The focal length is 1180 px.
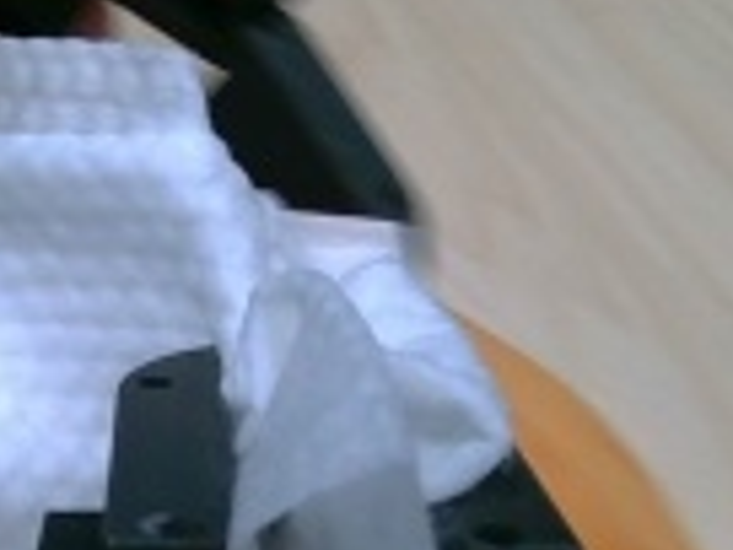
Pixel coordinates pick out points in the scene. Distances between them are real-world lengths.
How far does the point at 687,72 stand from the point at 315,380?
0.313 meters

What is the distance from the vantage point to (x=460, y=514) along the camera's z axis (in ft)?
0.265

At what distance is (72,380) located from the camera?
103 mm

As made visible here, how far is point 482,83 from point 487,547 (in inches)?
11.32

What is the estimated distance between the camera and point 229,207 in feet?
0.349

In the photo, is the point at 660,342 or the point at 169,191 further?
the point at 660,342

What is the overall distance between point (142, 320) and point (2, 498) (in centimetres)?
2.2

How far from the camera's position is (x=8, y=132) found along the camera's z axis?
0.371 ft

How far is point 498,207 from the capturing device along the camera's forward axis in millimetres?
320

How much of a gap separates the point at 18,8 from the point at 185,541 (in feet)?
0.425

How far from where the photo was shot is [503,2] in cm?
38.2

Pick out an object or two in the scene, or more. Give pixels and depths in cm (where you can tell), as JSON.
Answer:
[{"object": "wipe", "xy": [83, 310], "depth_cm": 10.7}, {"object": "ball", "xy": [622, 498]}]

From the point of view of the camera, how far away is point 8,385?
0.330 ft

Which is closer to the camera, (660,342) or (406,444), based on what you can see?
(406,444)

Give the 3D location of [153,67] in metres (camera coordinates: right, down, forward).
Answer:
(-0.022, -0.021, 0.121)

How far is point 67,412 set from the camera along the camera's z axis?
0.100 meters

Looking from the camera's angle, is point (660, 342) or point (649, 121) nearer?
point (660, 342)

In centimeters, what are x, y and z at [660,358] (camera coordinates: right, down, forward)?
(6.9, 2.1, 29.5)
